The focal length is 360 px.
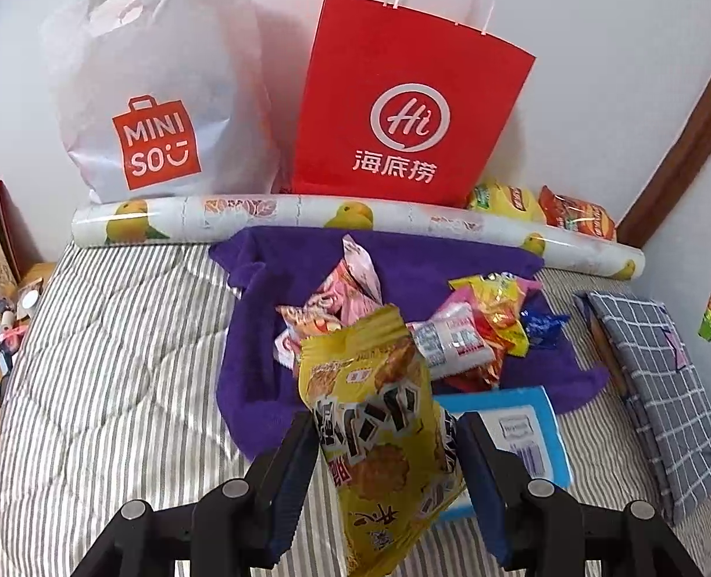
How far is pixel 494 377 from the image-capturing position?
0.304m

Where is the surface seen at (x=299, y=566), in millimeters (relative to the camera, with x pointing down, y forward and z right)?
(188, 188, -44)

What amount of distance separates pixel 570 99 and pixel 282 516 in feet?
2.050

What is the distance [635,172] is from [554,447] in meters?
0.636

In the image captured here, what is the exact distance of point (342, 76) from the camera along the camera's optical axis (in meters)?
0.313

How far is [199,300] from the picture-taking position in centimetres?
33.1

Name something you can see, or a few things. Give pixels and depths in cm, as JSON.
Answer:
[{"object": "yellow snack packet", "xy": [379, 449], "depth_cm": 8.4}, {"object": "purple towel", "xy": [265, 359], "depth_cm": 28.2}, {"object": "bed", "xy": [120, 391], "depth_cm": 25.1}, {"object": "patterned roll", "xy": [335, 217], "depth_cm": 37.6}]

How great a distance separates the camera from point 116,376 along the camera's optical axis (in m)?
0.259

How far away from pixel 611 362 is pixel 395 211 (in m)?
0.338

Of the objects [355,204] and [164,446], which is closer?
[164,446]

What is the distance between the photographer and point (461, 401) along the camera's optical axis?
23.9 centimetres

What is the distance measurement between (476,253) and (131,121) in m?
0.421

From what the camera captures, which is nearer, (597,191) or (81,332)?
(81,332)

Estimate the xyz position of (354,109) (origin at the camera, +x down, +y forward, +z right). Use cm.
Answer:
(-19.0, 34.4, -0.4)

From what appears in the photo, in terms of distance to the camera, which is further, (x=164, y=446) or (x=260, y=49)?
(x=260, y=49)

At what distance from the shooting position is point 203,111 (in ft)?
0.960

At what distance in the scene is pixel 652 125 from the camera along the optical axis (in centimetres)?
44.7

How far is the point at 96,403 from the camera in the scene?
23.6 cm
